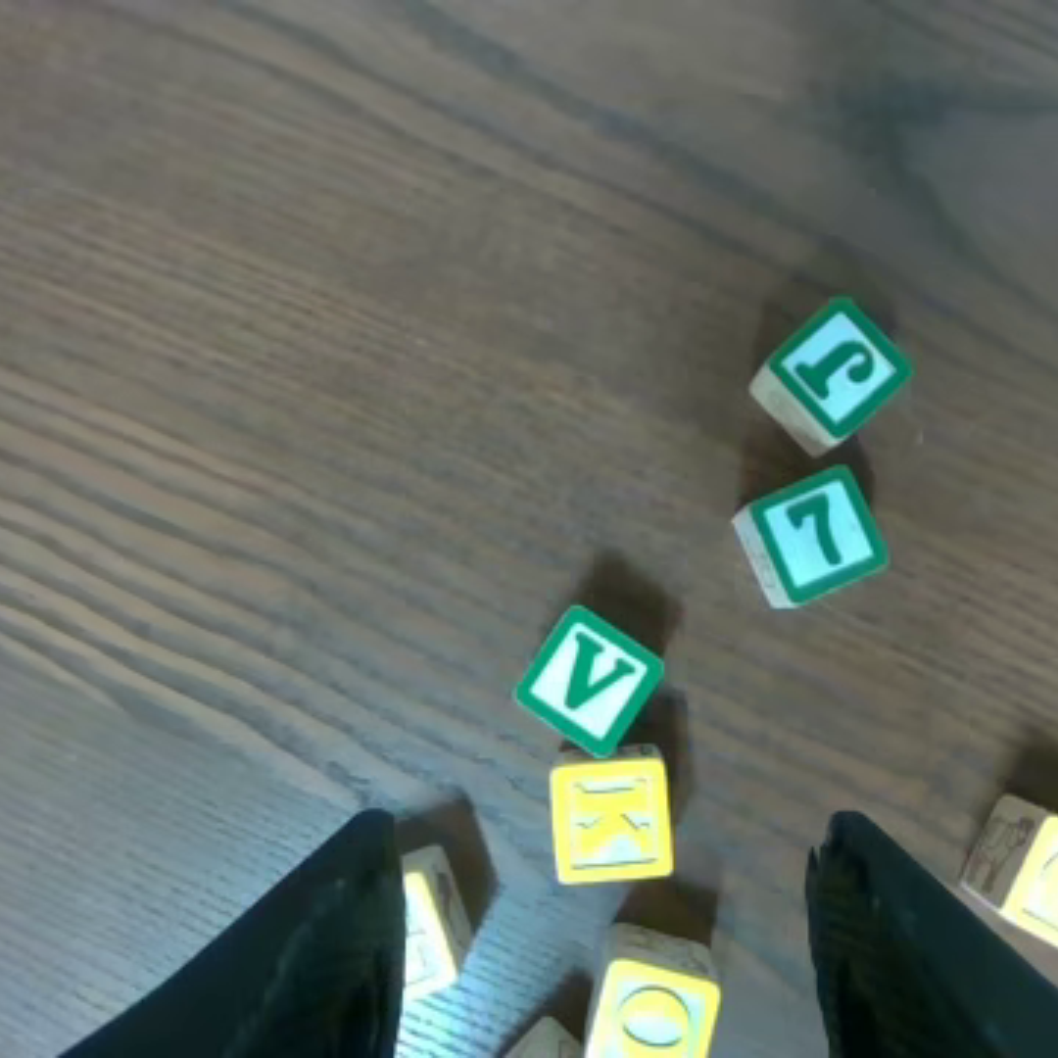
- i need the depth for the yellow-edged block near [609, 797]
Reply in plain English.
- 248 millimetres from the camera.
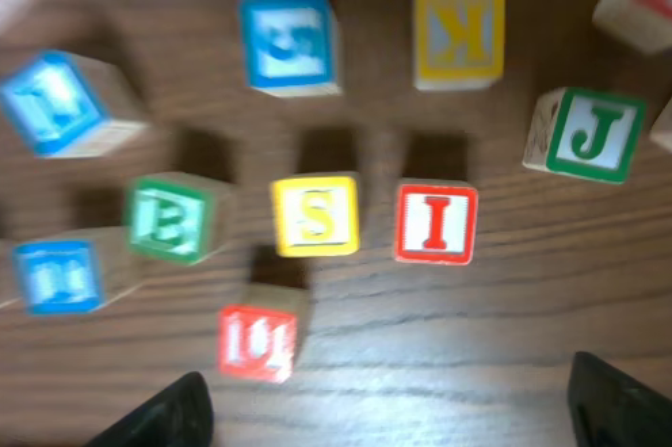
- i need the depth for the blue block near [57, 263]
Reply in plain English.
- 178 millimetres from the camera.
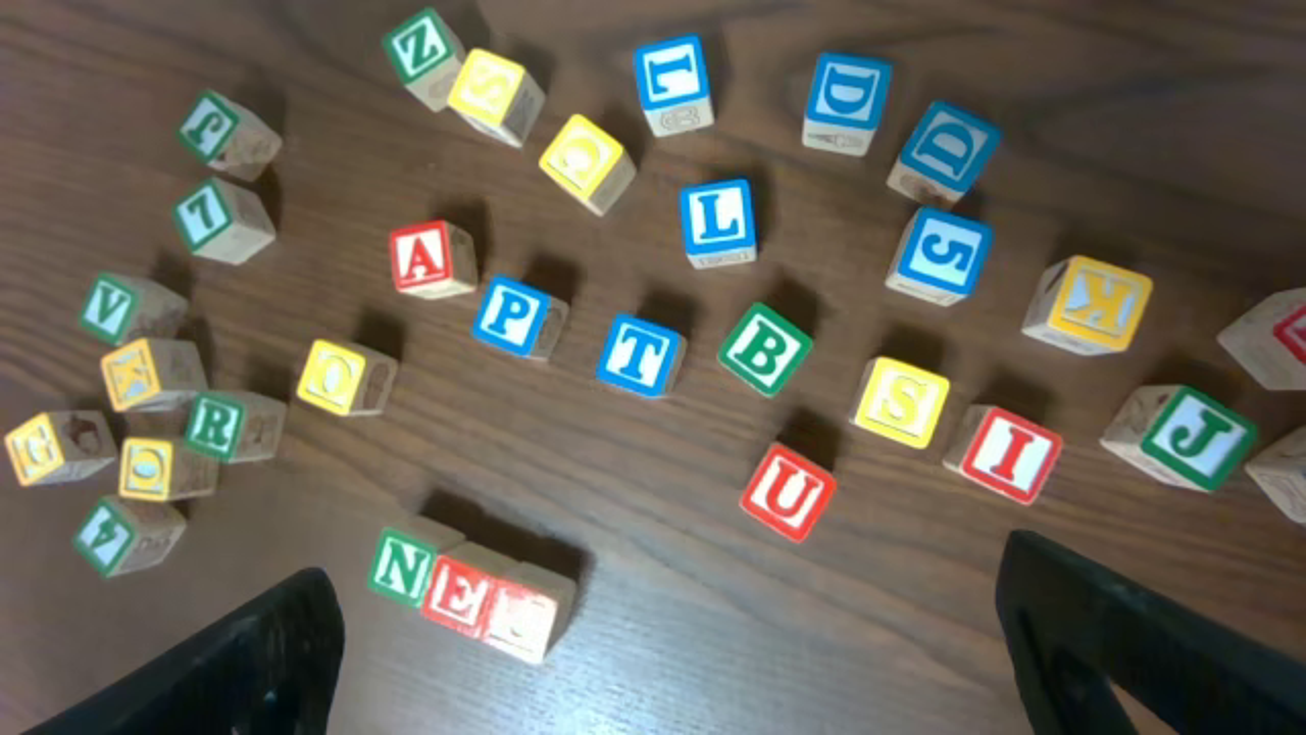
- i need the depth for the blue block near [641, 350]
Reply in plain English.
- 287 millimetres from the camera.
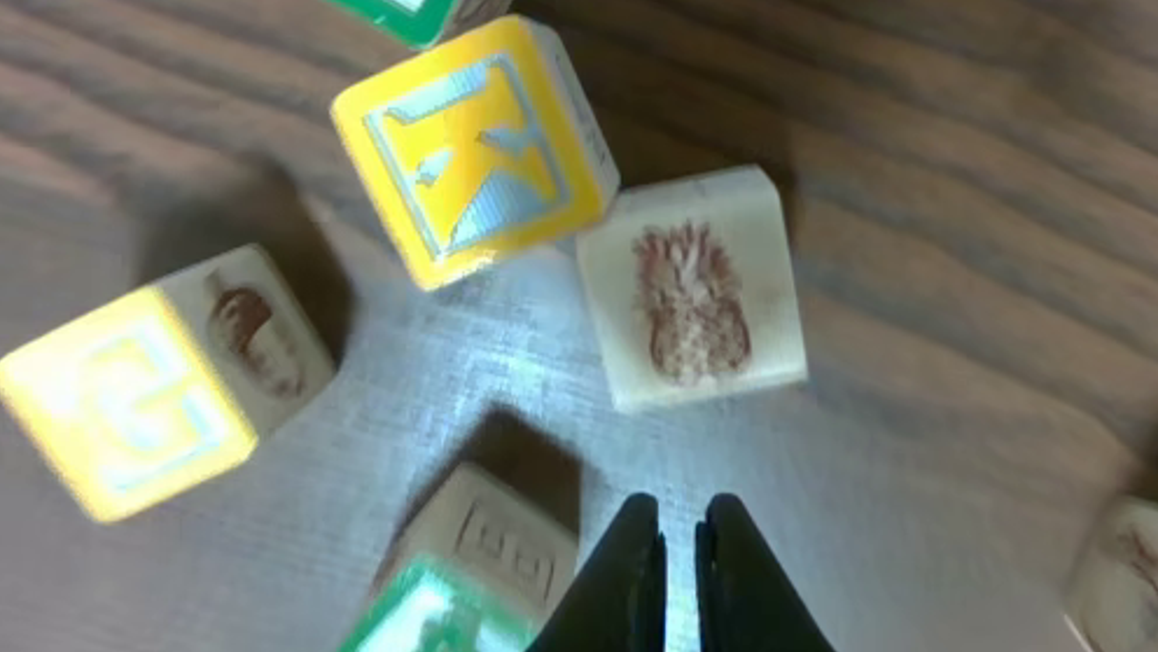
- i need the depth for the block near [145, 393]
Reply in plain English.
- 115 millimetres from the camera.
